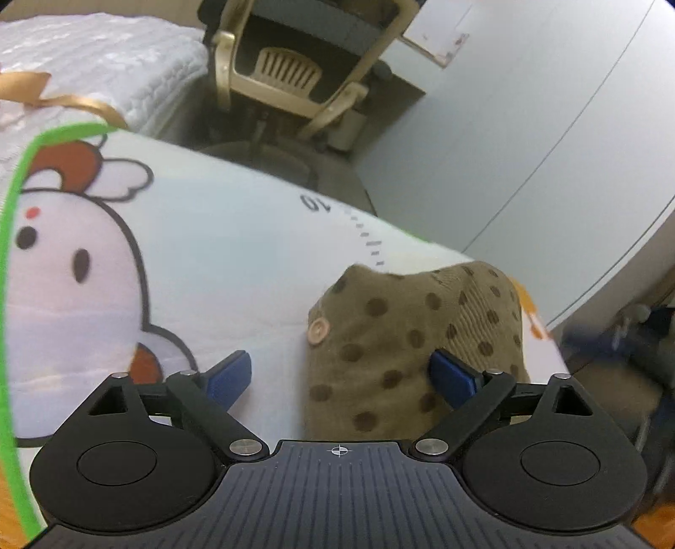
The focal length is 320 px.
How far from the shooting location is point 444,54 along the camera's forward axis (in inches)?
43.89

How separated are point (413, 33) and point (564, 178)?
99.9 cm

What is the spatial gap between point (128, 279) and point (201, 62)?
720 mm

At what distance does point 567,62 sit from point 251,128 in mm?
1139

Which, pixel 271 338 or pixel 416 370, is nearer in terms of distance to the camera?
pixel 416 370

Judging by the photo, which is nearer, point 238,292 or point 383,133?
point 238,292

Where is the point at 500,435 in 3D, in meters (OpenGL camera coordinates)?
(0.037, -0.036, -0.060)

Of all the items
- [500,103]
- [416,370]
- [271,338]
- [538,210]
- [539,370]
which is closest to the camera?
[416,370]

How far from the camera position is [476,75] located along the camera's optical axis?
3.150 feet

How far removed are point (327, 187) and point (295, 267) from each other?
1.26 metres

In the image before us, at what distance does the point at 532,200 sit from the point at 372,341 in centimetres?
84.0

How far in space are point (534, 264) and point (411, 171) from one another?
2.360 ft

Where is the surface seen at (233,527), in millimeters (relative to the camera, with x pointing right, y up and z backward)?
(-18, -40, -38)

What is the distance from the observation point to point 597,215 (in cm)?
55.7

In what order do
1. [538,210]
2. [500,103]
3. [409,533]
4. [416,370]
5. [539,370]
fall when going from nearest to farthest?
[409,533], [416,370], [539,370], [538,210], [500,103]

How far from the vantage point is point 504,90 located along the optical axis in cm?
83.7

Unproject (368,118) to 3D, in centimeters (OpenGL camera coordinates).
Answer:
(16.1, 92.8, -163.2)

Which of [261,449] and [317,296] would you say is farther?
[317,296]

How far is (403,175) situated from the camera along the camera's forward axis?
1.32 m

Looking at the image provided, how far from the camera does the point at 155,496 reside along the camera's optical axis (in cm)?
4.1

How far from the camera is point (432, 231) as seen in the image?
112.1 cm

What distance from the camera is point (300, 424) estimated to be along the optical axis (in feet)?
0.52

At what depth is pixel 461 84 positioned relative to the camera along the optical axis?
103.0 centimetres
